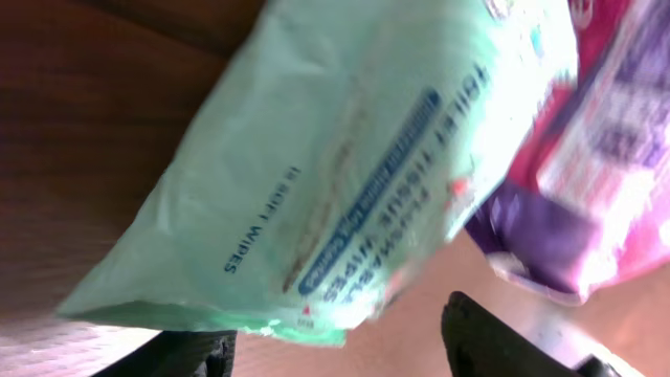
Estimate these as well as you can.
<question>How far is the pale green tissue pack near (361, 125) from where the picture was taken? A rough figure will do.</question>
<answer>65 mm.</answer>
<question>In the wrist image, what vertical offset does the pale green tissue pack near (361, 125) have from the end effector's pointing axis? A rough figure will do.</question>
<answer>Up 54 mm.</answer>
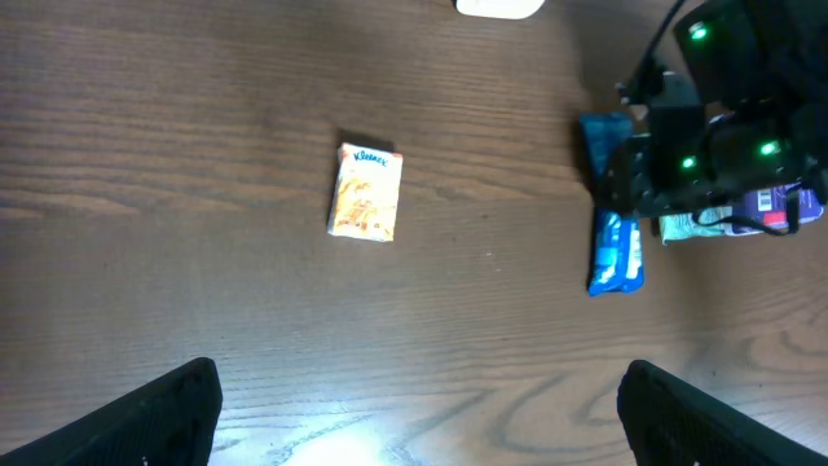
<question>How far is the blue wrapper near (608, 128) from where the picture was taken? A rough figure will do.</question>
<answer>433 mm.</answer>
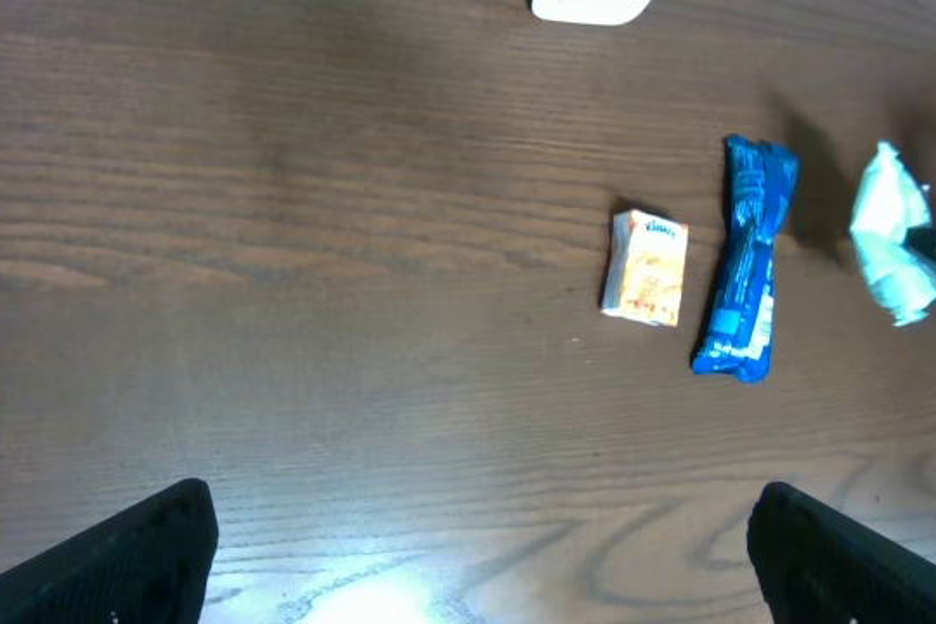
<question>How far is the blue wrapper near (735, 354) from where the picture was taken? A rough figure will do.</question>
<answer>428 mm.</answer>
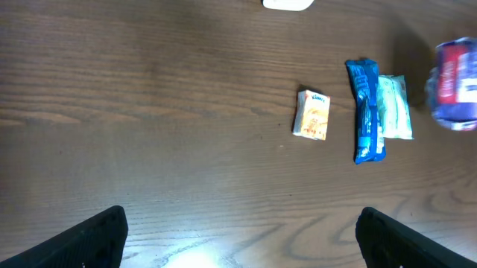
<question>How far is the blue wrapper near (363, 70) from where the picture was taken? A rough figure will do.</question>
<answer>444 mm.</answer>
